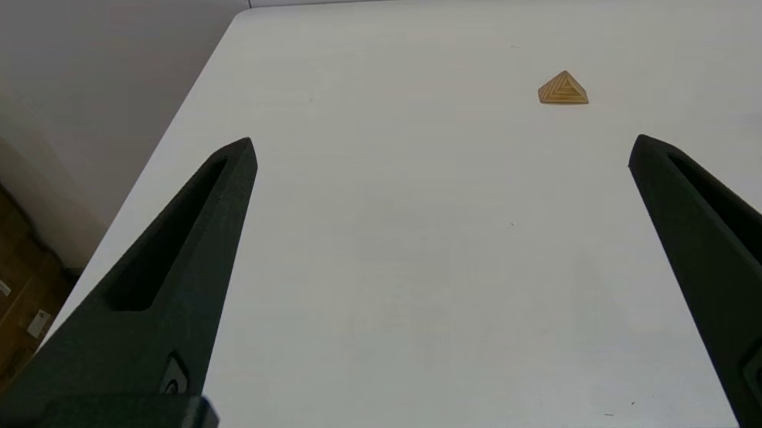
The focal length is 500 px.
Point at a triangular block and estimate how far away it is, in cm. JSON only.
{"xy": [562, 90], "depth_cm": 49.6}
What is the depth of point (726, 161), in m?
0.424
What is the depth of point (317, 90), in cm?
53.5
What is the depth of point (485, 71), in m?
0.549
